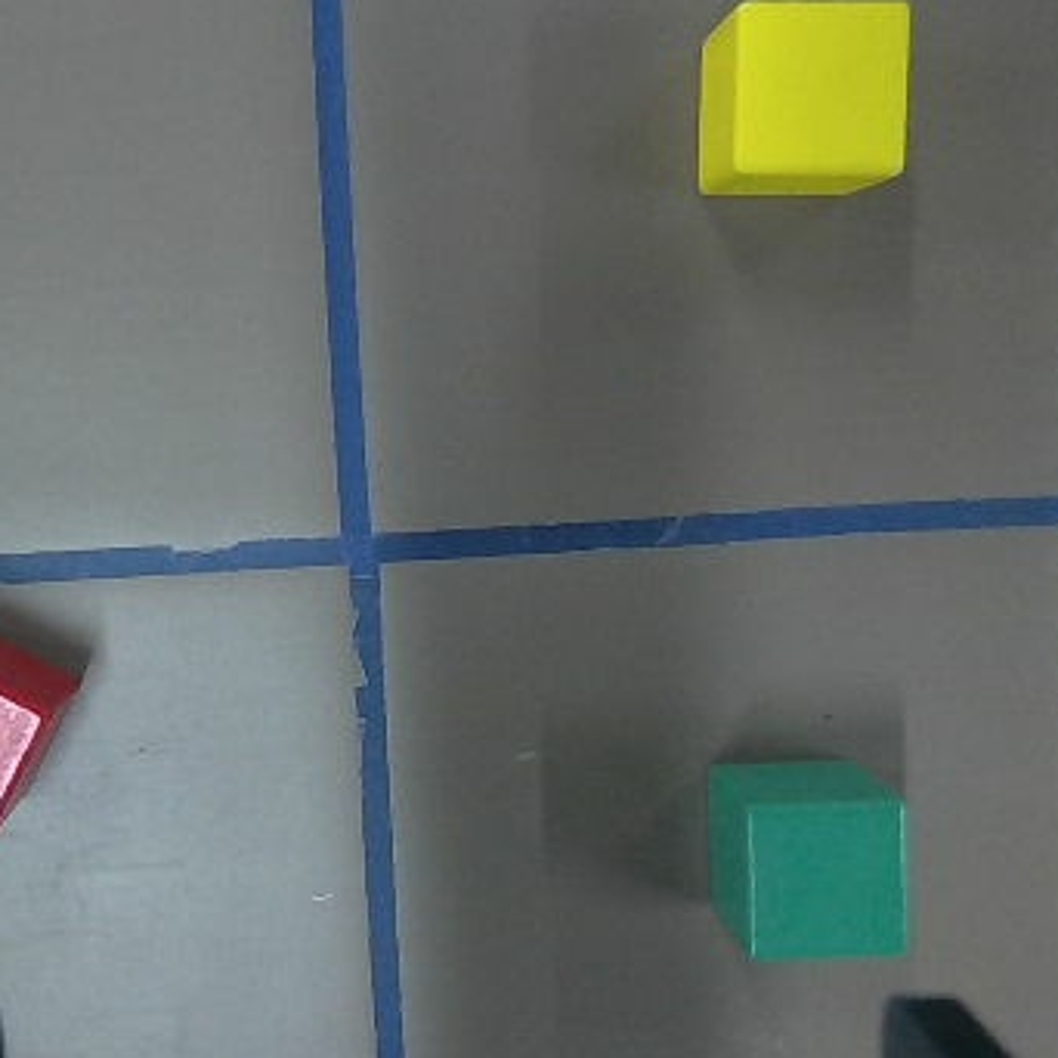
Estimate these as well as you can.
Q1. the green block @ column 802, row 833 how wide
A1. Probably around 2.3 in.

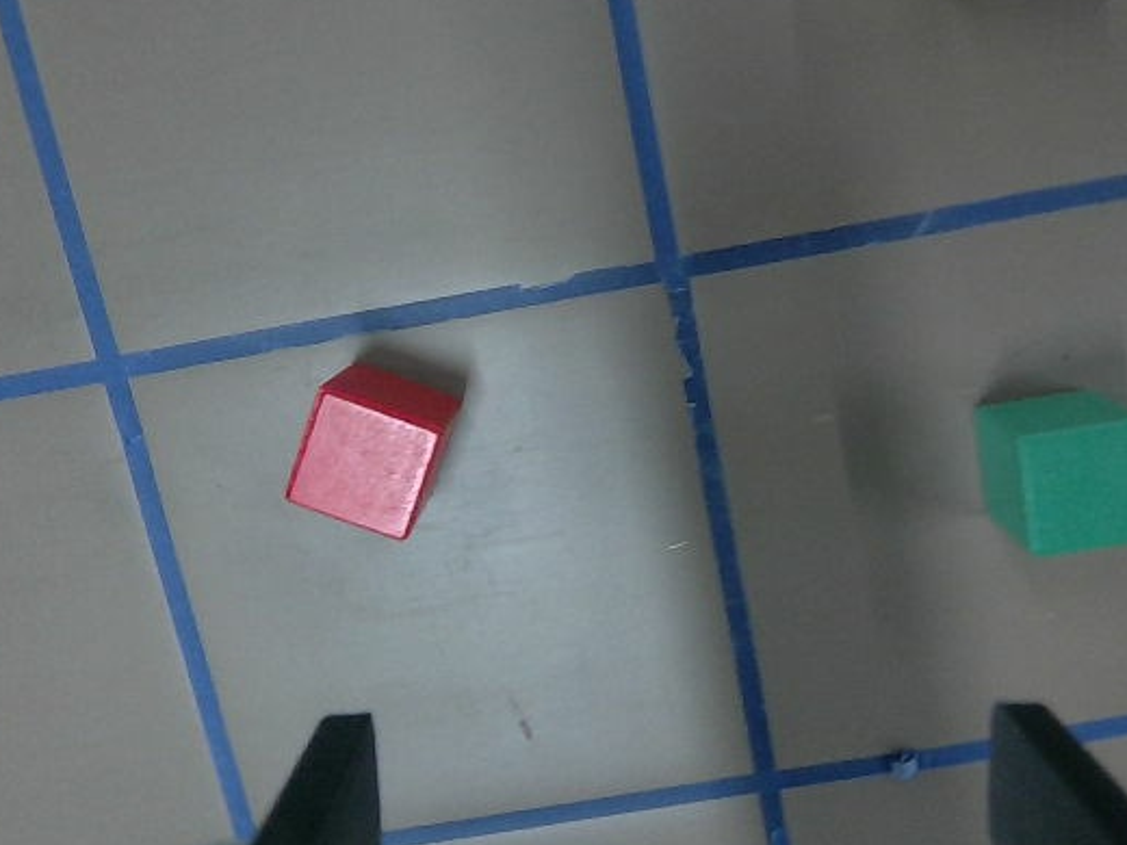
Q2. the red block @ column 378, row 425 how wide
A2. Probably around 2.0 in.

